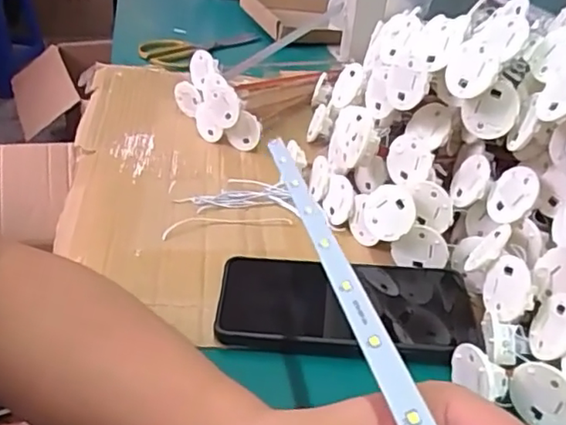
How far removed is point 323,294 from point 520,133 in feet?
0.539

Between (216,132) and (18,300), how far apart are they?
30.8 centimetres

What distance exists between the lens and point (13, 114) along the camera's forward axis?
94.61 inches

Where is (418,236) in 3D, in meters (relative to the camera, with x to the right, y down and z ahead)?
(0.094, 0.017, 0.423)

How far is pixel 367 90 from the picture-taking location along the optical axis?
482 mm

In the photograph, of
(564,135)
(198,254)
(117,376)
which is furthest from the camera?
(198,254)

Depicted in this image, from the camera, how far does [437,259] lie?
0.421 m

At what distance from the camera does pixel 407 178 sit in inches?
17.45

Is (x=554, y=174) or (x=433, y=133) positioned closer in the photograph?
(x=554, y=174)

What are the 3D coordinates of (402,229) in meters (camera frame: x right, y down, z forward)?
(0.082, 0.012, 0.417)

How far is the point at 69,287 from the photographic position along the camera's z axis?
1.032ft

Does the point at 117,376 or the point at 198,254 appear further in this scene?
the point at 198,254

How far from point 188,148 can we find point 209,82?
0.235 feet

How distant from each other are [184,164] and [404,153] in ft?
0.741

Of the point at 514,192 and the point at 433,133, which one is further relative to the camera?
the point at 433,133

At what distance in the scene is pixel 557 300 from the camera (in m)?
0.346

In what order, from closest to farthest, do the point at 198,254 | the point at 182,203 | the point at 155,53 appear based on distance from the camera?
the point at 198,254 → the point at 182,203 → the point at 155,53

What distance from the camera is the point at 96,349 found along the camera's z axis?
26.8 cm

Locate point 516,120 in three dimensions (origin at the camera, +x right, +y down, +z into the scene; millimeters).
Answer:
(152, -60, 399)

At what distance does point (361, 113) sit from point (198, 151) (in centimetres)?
18.8

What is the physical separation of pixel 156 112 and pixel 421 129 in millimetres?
307

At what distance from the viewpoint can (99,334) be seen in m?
0.278

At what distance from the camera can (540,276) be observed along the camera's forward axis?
0.362 metres
